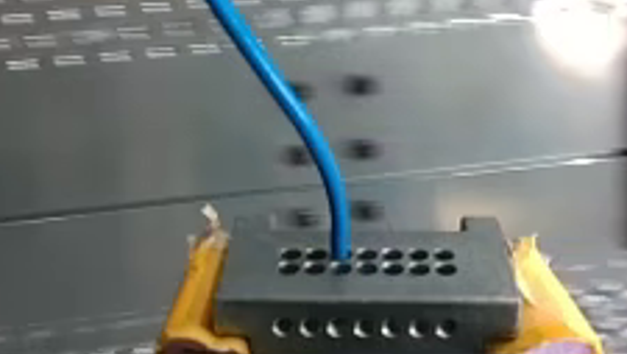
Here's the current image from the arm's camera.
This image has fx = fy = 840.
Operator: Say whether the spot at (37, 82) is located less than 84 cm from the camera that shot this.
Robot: Yep.
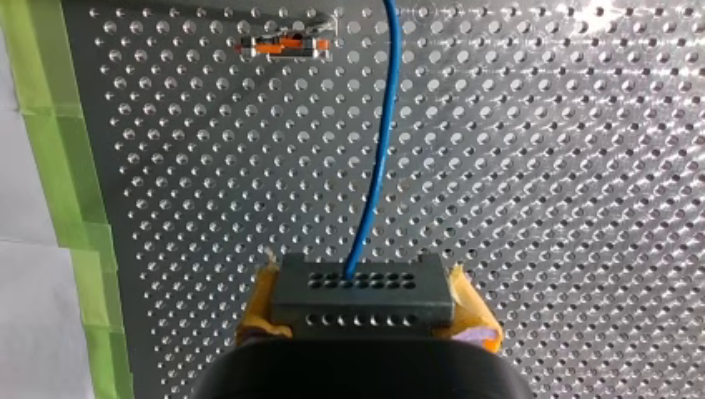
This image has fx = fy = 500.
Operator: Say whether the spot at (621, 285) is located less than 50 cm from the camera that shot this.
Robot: Yep.
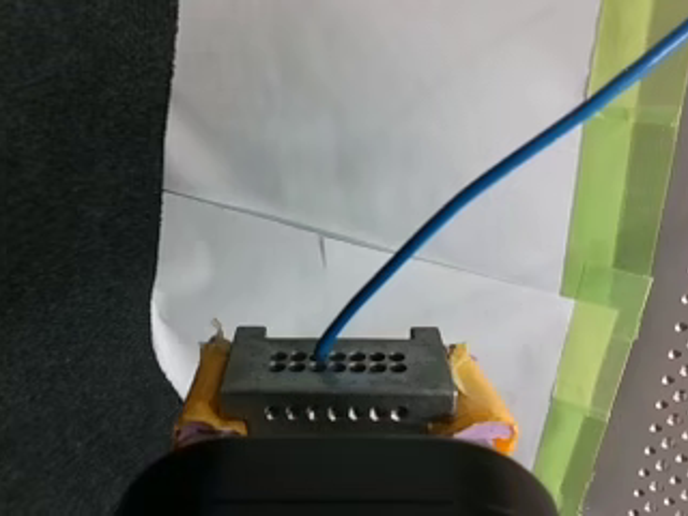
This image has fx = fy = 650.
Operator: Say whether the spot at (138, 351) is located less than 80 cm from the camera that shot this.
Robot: Yep.
